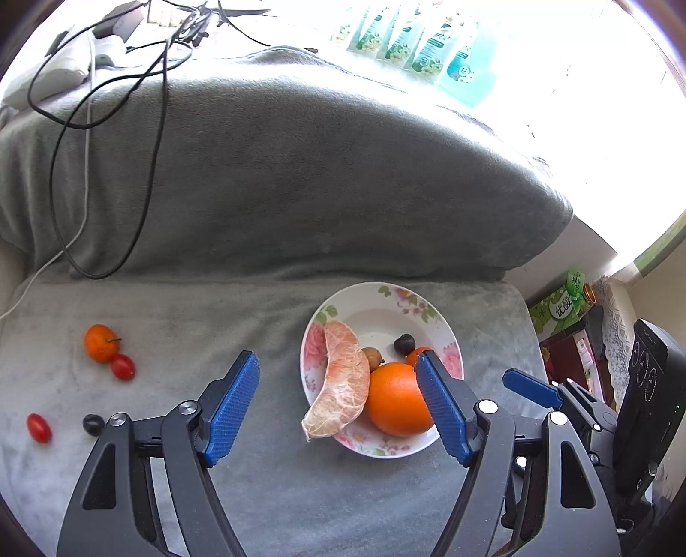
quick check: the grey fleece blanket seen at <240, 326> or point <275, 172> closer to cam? It looks like point <275, 172> is nearer.
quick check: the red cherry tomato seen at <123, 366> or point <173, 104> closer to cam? It looks like point <173, 104> is nearer.
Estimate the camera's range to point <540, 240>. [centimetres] Its depth is about 32.5 cm.
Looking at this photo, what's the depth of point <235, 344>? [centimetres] Somewhere near 22.9 cm.
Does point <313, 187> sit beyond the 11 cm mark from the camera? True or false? True
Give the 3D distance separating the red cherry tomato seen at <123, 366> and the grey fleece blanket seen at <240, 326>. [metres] approx 0.125 m
